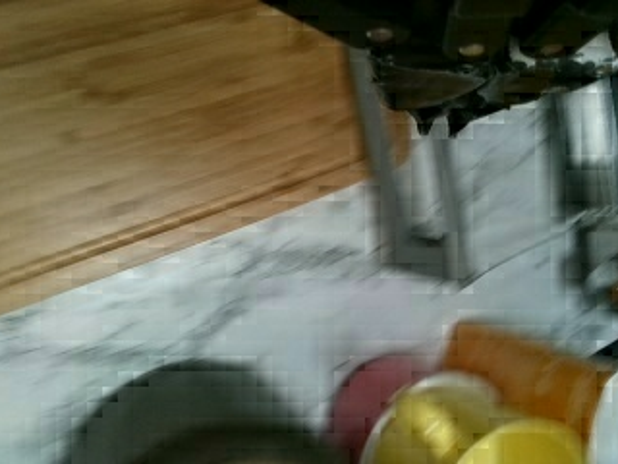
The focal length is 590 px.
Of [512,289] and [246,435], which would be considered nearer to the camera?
[246,435]

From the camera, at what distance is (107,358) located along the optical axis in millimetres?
393

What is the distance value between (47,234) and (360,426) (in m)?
0.231

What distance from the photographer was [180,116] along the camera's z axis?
388 millimetres

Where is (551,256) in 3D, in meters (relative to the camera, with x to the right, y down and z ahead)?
(0.214, 0.021, 0.518)

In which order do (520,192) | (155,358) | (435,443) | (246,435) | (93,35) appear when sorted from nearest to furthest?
(246,435), (435,443), (93,35), (155,358), (520,192)

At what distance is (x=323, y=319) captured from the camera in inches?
17.51

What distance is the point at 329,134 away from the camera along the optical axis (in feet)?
1.387

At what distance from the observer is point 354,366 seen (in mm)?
454

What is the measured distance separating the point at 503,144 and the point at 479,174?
35mm

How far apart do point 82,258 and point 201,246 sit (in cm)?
7.7

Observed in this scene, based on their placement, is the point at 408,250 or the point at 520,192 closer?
the point at 408,250

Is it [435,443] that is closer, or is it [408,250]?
[435,443]

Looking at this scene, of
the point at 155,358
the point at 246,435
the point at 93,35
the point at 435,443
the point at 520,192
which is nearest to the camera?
the point at 246,435

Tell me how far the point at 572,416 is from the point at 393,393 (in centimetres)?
10.7

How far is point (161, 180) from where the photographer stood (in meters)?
0.385

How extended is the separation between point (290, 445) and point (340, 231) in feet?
0.612

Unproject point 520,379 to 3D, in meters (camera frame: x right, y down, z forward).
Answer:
(0.140, 0.098, 0.392)

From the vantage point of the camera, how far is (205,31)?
0.391 m

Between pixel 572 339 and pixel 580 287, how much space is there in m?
0.048

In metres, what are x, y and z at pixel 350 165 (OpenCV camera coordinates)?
(0.030, -0.048, 0.429)

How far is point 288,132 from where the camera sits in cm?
41.3

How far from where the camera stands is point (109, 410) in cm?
38.0
